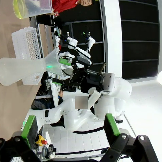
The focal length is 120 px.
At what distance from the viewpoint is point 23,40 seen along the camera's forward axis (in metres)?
0.479

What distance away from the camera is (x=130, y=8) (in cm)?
392.3

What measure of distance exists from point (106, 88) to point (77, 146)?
2680 mm

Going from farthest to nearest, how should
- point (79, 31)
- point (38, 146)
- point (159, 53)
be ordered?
point (159, 53), point (79, 31), point (38, 146)

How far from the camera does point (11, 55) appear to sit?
0.465 metres

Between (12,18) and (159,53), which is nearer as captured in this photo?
(12,18)

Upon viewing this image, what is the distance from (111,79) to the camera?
15.93 inches

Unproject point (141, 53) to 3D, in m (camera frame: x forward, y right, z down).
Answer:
(4.781, 2.640, -1.172)

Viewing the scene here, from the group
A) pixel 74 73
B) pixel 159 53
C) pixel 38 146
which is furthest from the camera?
pixel 159 53

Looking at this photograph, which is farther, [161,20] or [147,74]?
[147,74]

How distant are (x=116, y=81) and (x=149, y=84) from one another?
209.96 inches

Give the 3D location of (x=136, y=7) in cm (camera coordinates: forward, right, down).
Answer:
(391.4, 228.6, -289.5)

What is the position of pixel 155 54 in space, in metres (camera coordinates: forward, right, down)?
(4.866, 3.513, -1.213)

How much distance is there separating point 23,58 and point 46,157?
0.875m

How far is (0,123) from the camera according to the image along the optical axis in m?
0.316

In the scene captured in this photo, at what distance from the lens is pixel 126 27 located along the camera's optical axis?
4.243 metres

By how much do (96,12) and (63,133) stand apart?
161.66 inches

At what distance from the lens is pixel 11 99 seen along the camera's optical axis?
1.383 ft

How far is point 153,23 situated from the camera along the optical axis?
422.8cm

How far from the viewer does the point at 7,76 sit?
1.139ft

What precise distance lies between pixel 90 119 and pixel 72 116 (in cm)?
14.1

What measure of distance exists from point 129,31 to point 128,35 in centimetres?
17.2

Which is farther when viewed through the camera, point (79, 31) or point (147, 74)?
point (147, 74)
